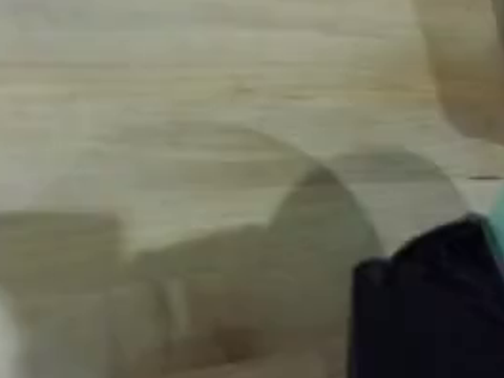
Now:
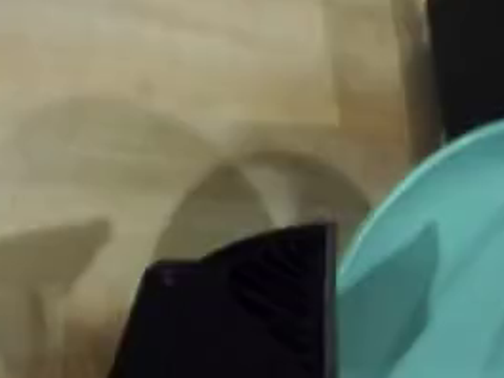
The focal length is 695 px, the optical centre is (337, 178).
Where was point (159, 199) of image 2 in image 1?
[268, 192]
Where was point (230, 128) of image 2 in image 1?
[326, 117]
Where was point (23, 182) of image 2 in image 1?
[140, 191]
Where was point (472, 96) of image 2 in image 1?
out of view
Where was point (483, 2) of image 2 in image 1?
out of view
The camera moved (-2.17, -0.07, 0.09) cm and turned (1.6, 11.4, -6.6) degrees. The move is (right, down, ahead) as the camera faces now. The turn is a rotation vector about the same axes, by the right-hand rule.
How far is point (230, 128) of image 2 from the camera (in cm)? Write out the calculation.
Same point in image 1: (326, 117)
Lens distortion: small
With the camera's turn undone = (326, 117) rotated by (-1.6, -11.4, 6.6) degrees = (192, 126)
Shift in x = 192 − 230 = -38 px
Pixels from centre = 192 − 337 = -145 px
Depth = (focal length × move right − pixels from centre × move ahead) ÷ shift = (695 × (-2.17) − (-145) × 0.09) ÷ (-38) = (-1508.15 − (-13.05)) ÷ (-38) = -1495.1 ÷ (-38) = 39.3 cm
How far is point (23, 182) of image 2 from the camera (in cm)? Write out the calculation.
Same point in image 1: (140, 191)
Lens distortion: small
With the camera's turn undone = (140, 191) rotated by (-1.6, -11.4, 6.6) degrees = (-22, 179)
Shift in x = -22 − 23 = -45 px
Pixels from centre = -22 − 337 = -359 px
Depth = (focal length × move right − pixels from centre × move ahead) ÷ shift = (695 × (-2.17) − (-359) × 0.09) ÷ (-45) = (-1508.15 − (-32.31)) ÷ (-45) = -1475.84 ÷ (-45) = 32.8 cm
